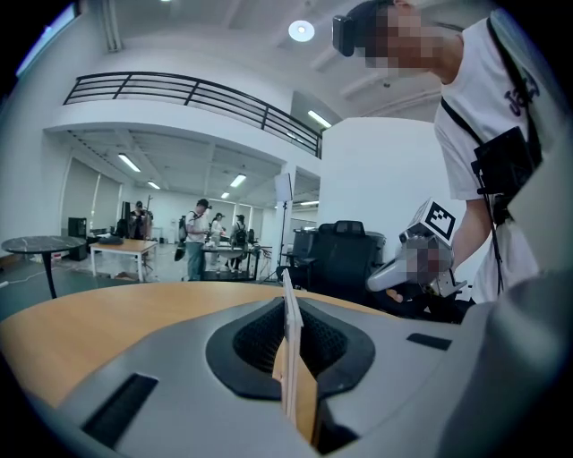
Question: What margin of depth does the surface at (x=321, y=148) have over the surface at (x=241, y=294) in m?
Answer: 2.59 m

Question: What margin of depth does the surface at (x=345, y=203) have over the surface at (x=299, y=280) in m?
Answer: 0.92 m

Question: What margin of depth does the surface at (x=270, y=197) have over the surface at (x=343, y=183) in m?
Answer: 2.68 m

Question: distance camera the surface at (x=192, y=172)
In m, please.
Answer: 3.33 m

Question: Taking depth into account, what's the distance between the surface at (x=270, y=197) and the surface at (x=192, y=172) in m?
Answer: 2.80 m

